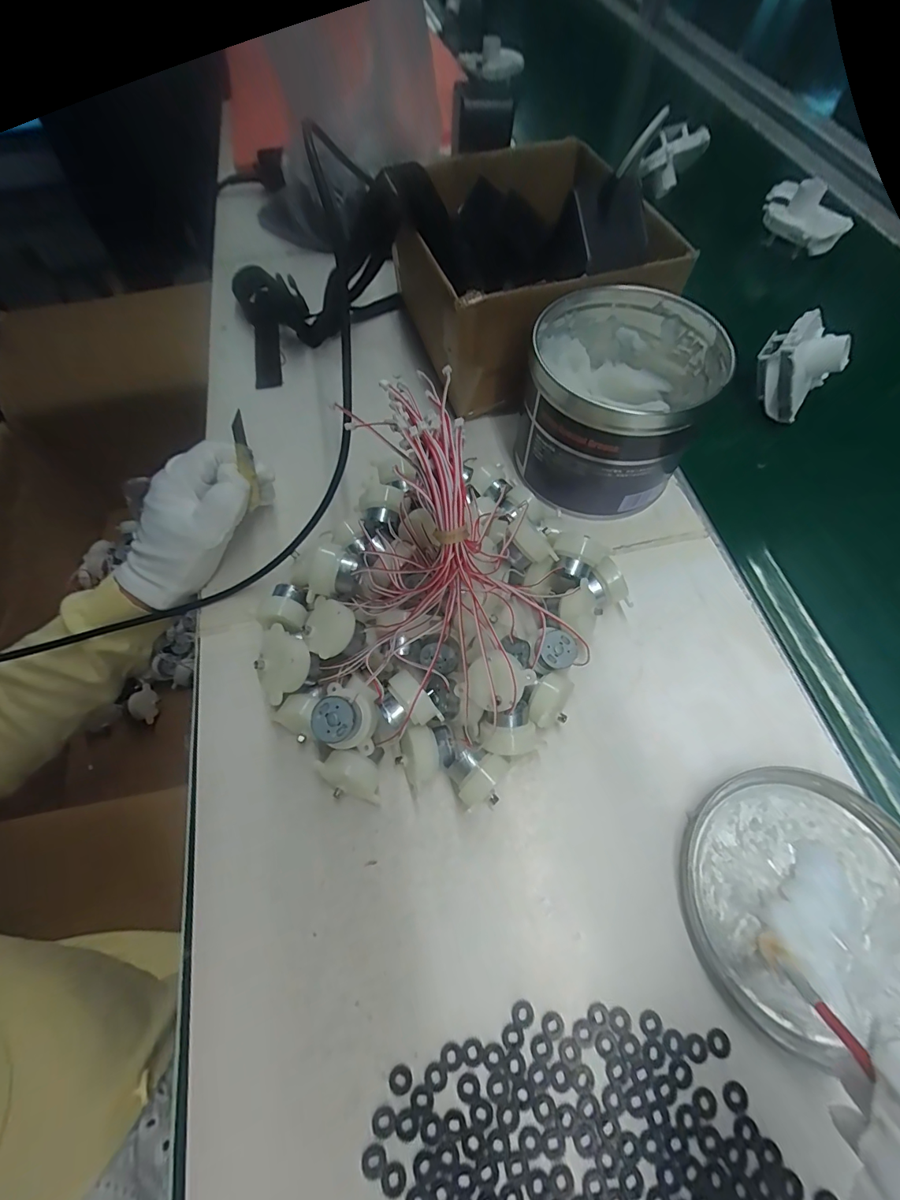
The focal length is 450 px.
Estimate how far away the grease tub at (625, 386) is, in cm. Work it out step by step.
Opposite edges: (623, 284), (623, 518)
Actual span ≈ 17.6 cm
Span in pixels = 518 - 284 = 234 px
Distance = focal length * actual span / span in pixels = 450 * 17.6 / 234 = 33.8 cm
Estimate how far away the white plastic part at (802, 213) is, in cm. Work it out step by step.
Opposite edges: (774, 186), (835, 246)
Actual span ≈ 9.9 cm
Span in pixels = sqrt((835 - 774)^2 + (246 - 186)^2) = 86 px
Distance = focal length * actual span / span in pixels = 450 * 9.9 / 86 = 51.8 cm
